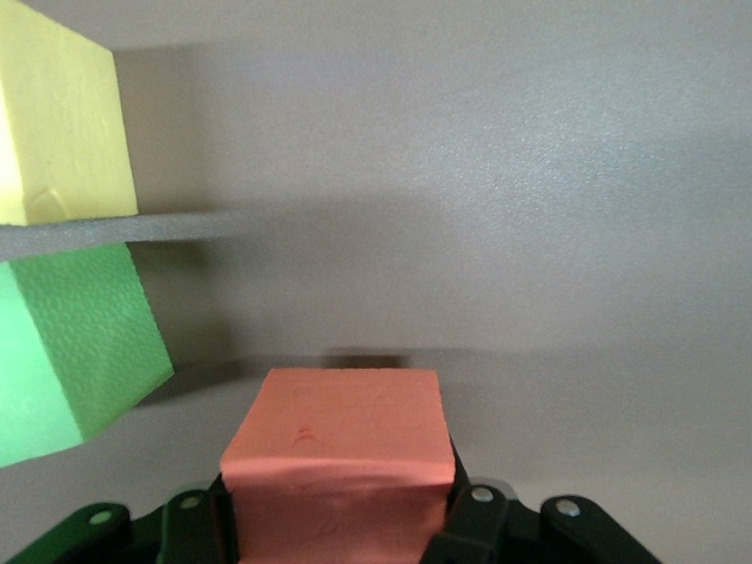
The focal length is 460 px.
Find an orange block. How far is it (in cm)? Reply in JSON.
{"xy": [337, 463], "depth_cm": 11.7}
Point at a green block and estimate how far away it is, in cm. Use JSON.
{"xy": [82, 347], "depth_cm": 14.9}
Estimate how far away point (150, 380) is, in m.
0.18
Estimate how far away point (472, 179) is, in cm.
18.2
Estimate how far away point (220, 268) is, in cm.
19.0
